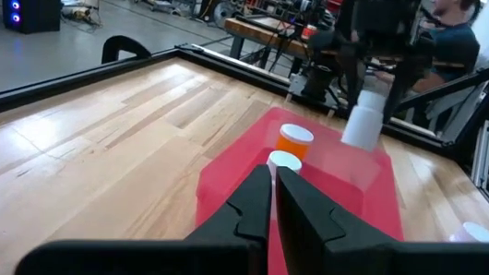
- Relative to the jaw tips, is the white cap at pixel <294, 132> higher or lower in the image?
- higher
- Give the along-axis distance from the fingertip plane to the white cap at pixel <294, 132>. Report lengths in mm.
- 276 millimeters
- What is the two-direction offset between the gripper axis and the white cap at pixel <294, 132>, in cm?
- right 5.0 centimeters and down 8.3 centimeters
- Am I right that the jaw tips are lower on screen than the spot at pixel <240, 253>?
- no
